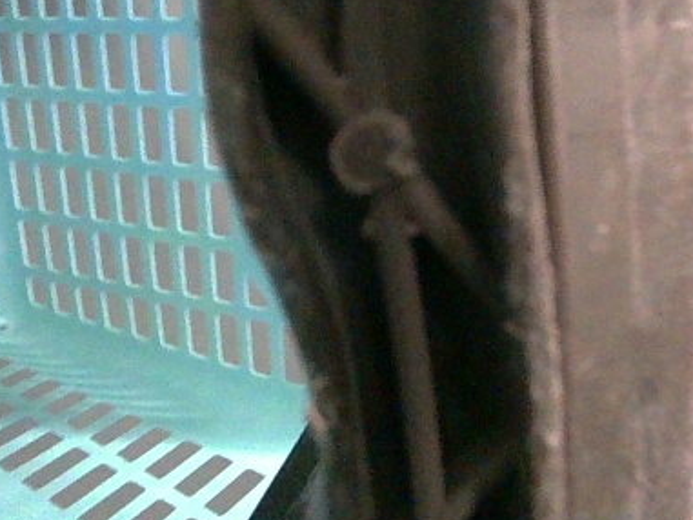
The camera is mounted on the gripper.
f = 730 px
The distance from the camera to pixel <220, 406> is 302 mm.
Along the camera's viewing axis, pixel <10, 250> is 343 mm out.
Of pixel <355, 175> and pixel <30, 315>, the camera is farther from pixel <30, 315>.
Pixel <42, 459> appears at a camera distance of 283 mm.
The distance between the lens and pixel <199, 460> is 279 mm.
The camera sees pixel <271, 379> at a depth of 301 mm.
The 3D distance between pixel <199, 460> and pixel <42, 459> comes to 60 mm.
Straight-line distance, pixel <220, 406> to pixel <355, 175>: 245 mm.
